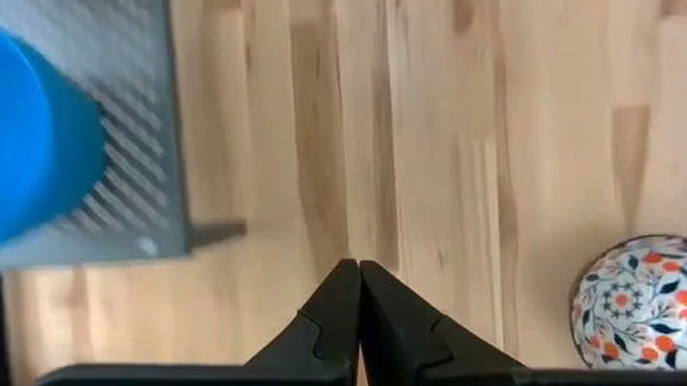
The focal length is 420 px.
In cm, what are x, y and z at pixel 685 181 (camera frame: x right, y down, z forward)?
(28.9, -1.0, 36.4)

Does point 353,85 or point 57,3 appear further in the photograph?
point 353,85

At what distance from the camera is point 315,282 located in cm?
38.6

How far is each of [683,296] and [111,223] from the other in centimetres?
42.3

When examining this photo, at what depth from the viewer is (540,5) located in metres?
0.375

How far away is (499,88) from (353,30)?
5.52 inches

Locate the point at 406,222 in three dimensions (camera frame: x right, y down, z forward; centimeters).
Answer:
(5.6, 2.7, 38.1)

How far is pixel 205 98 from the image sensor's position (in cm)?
39.7

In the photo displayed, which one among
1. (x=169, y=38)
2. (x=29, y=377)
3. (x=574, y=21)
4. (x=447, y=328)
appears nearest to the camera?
(x=447, y=328)

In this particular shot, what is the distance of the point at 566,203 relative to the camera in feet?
1.217

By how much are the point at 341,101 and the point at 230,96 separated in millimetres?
106

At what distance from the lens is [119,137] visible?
0.260 meters

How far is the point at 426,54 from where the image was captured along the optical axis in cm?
38.2

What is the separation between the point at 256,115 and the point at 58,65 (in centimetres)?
16.5

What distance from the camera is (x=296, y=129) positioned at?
0.390m

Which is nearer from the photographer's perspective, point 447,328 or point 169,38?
point 447,328

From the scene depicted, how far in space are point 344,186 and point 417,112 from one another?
0.093 meters

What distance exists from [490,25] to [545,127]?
0.335 feet

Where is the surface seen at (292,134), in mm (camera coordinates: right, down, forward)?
(-48, -54, 391)

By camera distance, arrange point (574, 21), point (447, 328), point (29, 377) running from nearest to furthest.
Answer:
point (447, 328) → point (574, 21) → point (29, 377)

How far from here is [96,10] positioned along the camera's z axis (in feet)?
0.864

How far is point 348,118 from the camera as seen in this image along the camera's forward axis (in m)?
0.387
